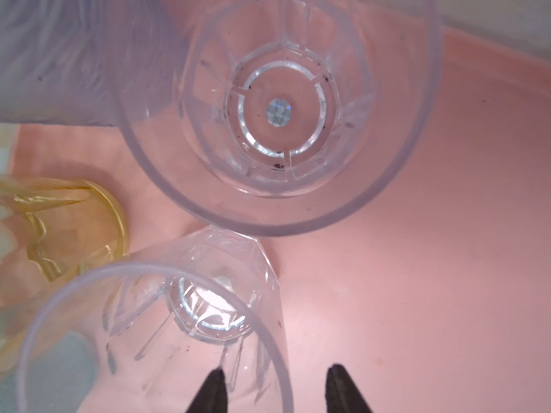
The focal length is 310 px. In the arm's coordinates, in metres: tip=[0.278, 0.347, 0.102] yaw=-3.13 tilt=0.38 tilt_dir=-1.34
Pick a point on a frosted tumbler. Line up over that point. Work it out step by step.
Frosted tumbler: pixel (286, 132)
Where the gripper would land: (286, 284)
Gap right in the picture ≈ 0.001 m
Gap up in the picture ≈ 0.079 m
Picture right, in the arm's axes = (cos(yaw), sin(yaw)) = (cos(-3.13), sin(-3.13)) = (-1.000, -0.012)
Picture up, in the arm's axes = (-sin(yaw), cos(yaw)) = (0.012, -1.000)
Move = gap right × picture right + gap up × picture up = 0.001 × (-1.000, -0.012) + 0.079 × (0.012, -1.000) = (0.000, -0.079) m
New position = tip + move = (0.278, 0.347) + (0.000, -0.079) = (0.278, 0.268) m
Distance to move = √(0.000² + (-0.079)²) = 0.079 m
Lined up before the move (within 0.02 m)? 0.079 ≥ 0.02, so no
